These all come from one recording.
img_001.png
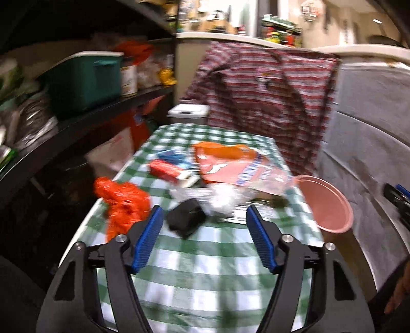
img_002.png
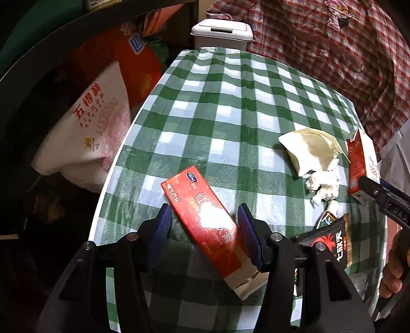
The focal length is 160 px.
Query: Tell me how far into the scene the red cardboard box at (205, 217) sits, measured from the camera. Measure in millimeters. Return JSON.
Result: {"value_mm": 116}
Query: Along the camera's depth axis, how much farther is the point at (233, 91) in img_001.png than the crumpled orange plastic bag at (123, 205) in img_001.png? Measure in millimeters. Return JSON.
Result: {"value_mm": 634}
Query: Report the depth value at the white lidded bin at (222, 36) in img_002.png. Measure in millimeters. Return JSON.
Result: {"value_mm": 345}
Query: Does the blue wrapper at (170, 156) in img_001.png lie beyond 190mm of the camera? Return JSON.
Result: {"value": true}
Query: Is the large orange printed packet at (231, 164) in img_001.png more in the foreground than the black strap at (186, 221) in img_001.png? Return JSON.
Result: {"value": false}
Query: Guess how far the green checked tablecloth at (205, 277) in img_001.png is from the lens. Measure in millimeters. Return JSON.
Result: {"value_mm": 182}
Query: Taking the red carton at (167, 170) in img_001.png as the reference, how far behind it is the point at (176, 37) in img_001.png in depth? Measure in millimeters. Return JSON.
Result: {"value_mm": 366}
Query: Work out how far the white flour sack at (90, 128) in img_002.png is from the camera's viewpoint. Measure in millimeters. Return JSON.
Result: {"value_mm": 212}
